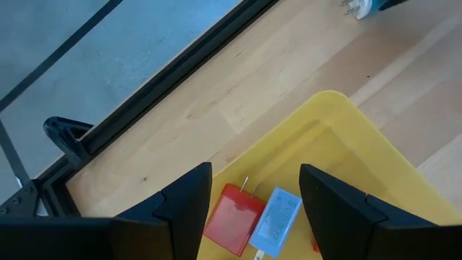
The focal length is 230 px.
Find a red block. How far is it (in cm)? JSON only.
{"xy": [232, 218], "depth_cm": 22.7}
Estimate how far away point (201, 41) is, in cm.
28.0
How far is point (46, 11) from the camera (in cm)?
149.0
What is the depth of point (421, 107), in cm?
23.7
